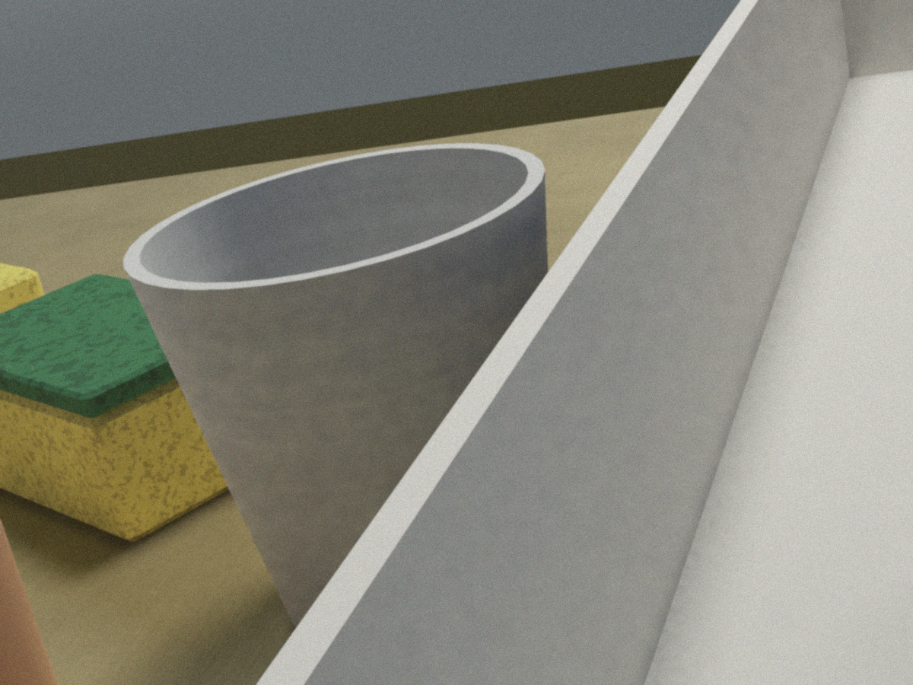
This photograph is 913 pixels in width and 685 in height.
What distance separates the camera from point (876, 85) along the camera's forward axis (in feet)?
1.94

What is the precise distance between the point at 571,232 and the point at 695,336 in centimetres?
19.7

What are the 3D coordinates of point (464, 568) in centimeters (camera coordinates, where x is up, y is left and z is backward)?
(-2.7, -0.1, -18.4)

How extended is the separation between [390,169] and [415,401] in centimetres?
7.3

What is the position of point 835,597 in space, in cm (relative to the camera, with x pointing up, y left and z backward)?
(-4.5, -6.6, -27.0)

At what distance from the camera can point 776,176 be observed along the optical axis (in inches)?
16.63

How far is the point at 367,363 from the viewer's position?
256mm

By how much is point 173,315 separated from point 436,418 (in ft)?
0.16

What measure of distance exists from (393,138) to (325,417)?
4.55 metres

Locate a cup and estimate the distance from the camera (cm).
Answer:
(340, 340), 25.4 cm

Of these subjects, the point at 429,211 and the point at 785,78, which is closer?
the point at 429,211

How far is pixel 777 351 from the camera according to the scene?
0.37 m

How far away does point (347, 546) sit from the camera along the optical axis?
275 millimetres

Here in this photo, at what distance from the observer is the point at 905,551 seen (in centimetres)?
27.9

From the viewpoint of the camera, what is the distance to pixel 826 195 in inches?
18.82

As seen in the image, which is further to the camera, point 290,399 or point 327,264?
point 327,264

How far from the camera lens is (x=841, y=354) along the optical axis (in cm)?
36.5

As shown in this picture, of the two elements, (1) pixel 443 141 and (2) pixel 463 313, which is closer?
(2) pixel 463 313
